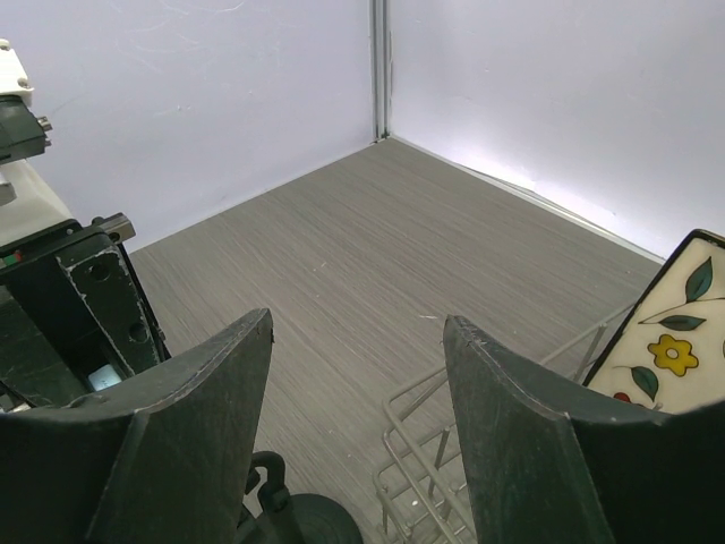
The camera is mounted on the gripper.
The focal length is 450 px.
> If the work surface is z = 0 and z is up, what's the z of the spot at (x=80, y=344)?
~0.297 meters
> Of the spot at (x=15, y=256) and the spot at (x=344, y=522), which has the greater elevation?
The spot at (x=15, y=256)
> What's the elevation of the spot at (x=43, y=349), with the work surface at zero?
~0.316 meters
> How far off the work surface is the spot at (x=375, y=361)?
~0.000 meters
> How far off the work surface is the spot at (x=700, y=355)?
~0.170 meters
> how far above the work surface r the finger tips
~0.335 meters
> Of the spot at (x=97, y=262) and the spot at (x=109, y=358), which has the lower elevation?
The spot at (x=109, y=358)
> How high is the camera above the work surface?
~0.449 meters
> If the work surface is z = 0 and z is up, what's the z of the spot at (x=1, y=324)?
~0.332 meters
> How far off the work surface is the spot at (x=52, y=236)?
~0.343 meters
